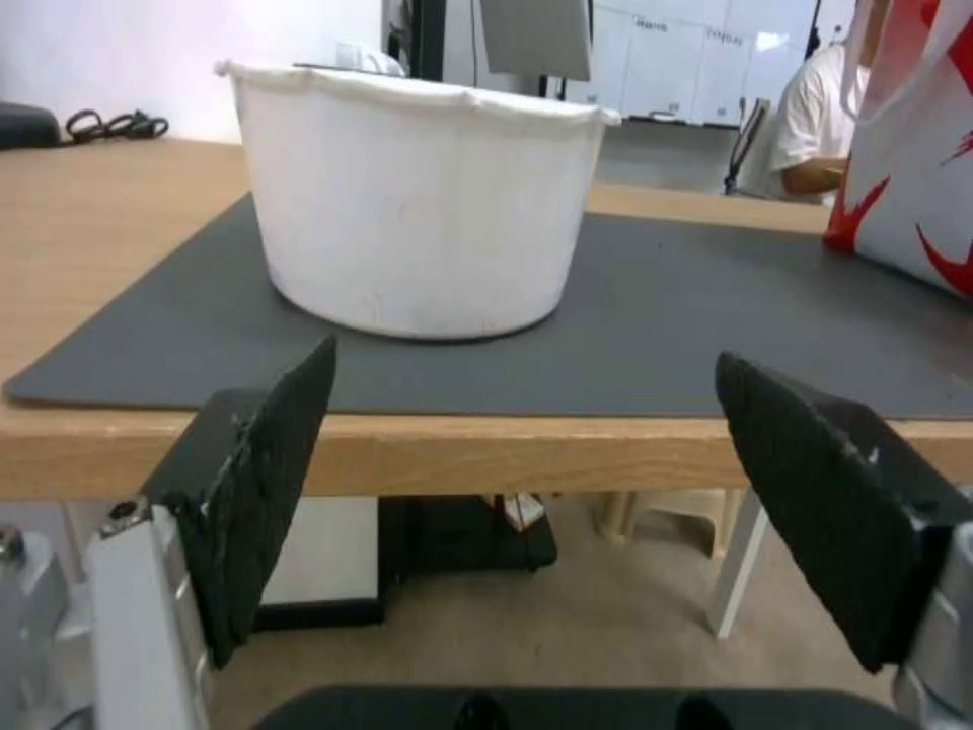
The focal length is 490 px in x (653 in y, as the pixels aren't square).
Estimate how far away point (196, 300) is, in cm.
28.6
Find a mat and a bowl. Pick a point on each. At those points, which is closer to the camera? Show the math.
Mat: at (649, 314), depth ≈ 35.6 cm
Bowl: at (417, 198), depth ≈ 23.4 cm
Comparison: 23.4 < 35.6
Answer: bowl
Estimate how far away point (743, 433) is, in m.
0.118
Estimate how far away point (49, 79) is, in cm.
69.6
